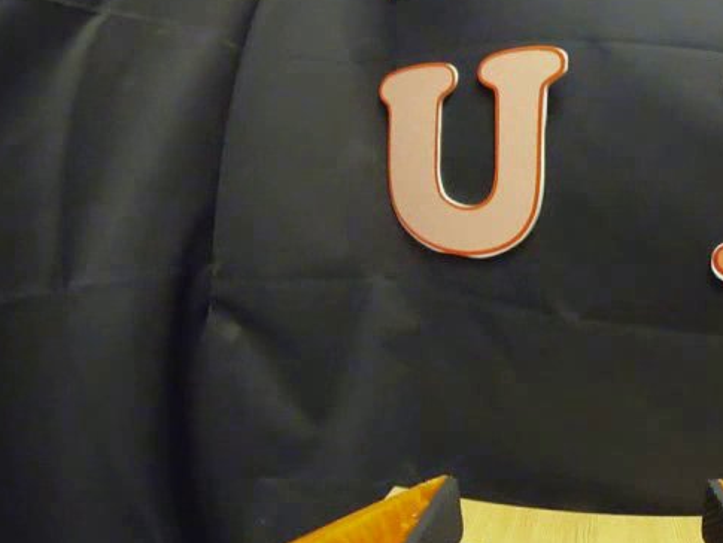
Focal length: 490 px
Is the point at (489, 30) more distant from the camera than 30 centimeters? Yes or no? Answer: Yes.
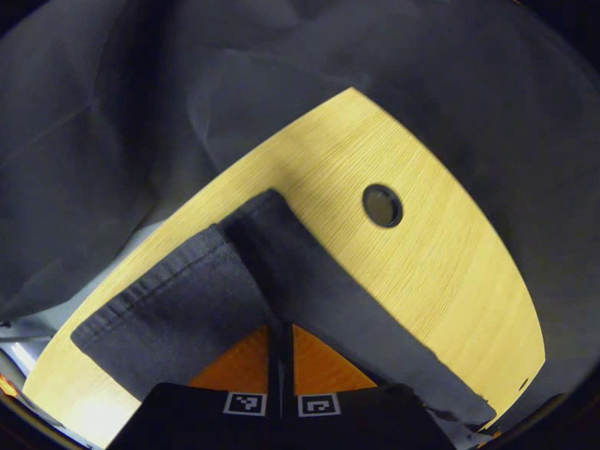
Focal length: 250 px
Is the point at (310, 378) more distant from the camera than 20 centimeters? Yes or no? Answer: No.
